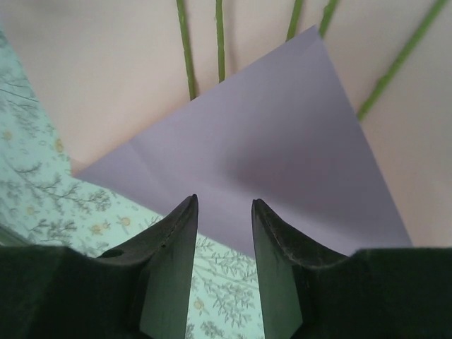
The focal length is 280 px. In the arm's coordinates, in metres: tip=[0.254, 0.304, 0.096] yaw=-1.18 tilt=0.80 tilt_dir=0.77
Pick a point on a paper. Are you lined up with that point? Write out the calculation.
Paper: at (273, 135)
Where the gripper would land if it went straight down: (260, 180)
Offset right in the picture ≈ 0.010 m
Offset up in the picture ≈ 0.035 m
Picture right, in the arm's axes = (cos(yaw), sin(yaw)) = (cos(-1.18), sin(-1.18)) = (0.381, -0.925)
Picture up, in the arm's axes = (-sin(yaw), cos(yaw)) = (0.925, 0.381)
Move = offset right × picture right + offset up × picture up = 0.010 × (0.381, -0.925) + 0.035 × (0.925, 0.381) = (0.036, 0.004) m
New position = tip + move = (0.254, 0.304) + (0.036, 0.004) = (0.290, 0.308) m
Length of the move = √(0.036² + 0.004²) = 0.036 m
Lined up (within 0.02 m)? 0.036 ≥ 0.02, so no
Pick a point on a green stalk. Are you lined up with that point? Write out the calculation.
Green stalk: at (383, 81)
Where the gripper would land if it went straight down: (260, 180)
Offset right in the picture ≈ 0.082 m
Offset up in the picture ≈ 0.071 m
Picture right, in the arm's axes = (cos(yaw), sin(yaw)) = (cos(-1.18), sin(-1.18)) = (0.381, -0.925)
Picture up, in the arm's axes = (-sin(yaw), cos(yaw)) = (0.925, 0.381)
Move = offset right × picture right + offset up × picture up = 0.082 × (0.381, -0.925) + 0.071 × (0.925, 0.381) = (0.097, -0.049) m
New position = tip + move = (0.254, 0.304) + (0.097, -0.049) = (0.351, 0.255) m
Length of the move = √(0.097² + (-0.049)²) = 0.109 m
Lined up (within 0.02 m)? 0.109 ≥ 0.02, so no
